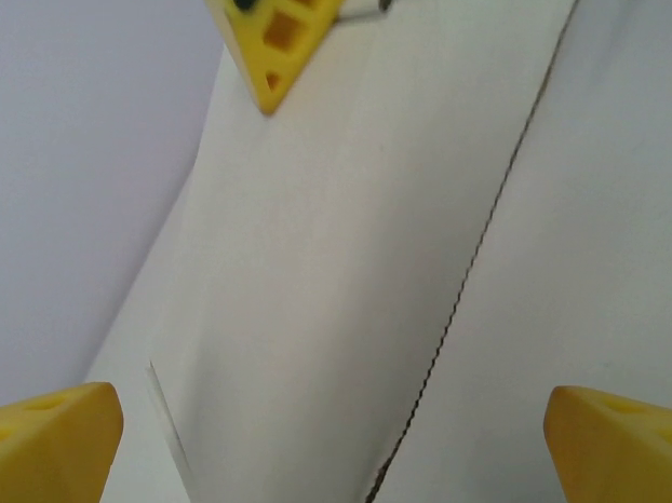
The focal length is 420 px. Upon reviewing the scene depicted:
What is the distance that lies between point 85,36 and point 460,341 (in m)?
0.529

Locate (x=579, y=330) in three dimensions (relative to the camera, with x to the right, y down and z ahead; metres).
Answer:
(0.100, 0.032, 0.173)

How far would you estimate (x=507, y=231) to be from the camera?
0.214m

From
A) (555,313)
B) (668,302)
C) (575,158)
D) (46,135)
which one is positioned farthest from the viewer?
(46,135)

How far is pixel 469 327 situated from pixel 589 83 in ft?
0.456

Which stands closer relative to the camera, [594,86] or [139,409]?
[594,86]

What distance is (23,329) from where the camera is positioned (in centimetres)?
50.6

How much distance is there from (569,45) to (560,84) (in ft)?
0.083

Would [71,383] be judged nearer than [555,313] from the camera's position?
No

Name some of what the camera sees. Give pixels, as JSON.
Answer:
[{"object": "box panel", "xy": [347, 259]}]

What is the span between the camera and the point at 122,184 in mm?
540

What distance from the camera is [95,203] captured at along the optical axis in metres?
0.526

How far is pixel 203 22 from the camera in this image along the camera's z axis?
1.832 feet

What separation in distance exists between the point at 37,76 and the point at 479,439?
0.551m

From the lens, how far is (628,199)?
180 millimetres

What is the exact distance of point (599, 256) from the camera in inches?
7.04

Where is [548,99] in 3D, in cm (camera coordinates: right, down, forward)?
(11.5, -8.2, 22.8)

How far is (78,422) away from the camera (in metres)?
0.079
